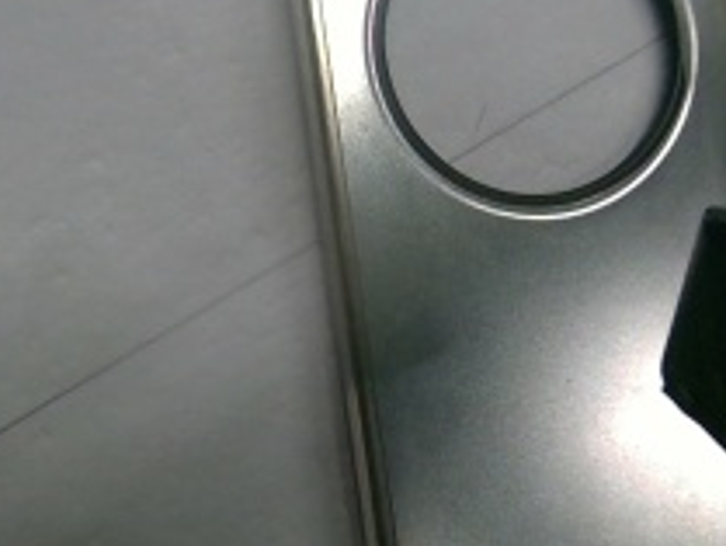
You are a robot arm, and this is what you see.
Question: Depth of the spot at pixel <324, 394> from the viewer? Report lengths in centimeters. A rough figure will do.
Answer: 12 cm.

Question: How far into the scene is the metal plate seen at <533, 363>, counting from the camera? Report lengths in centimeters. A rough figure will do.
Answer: 13 cm.

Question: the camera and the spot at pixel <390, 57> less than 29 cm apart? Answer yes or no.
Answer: Yes.

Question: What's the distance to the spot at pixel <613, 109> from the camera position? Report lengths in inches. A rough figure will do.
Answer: 5 in.

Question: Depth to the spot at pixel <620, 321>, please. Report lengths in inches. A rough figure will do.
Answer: 5 in.

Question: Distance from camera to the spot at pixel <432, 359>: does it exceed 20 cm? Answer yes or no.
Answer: No.

